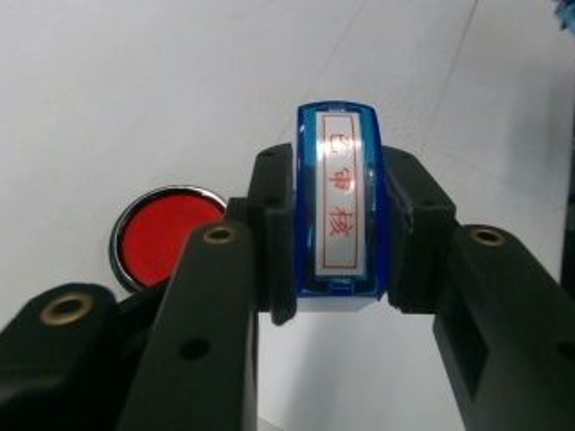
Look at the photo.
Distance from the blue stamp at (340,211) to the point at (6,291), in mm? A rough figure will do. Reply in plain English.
191 mm or so.

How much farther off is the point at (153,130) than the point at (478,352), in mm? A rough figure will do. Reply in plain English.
Looks like 184 mm.

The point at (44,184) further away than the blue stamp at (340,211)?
yes

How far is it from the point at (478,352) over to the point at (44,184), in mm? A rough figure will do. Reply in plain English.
Somewhere around 241 mm.

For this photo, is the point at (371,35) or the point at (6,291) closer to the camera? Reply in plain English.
Pretty sure it's the point at (6,291).

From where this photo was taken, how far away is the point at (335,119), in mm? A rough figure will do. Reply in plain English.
100 mm.

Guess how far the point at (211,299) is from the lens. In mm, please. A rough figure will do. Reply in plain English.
62 mm or so.

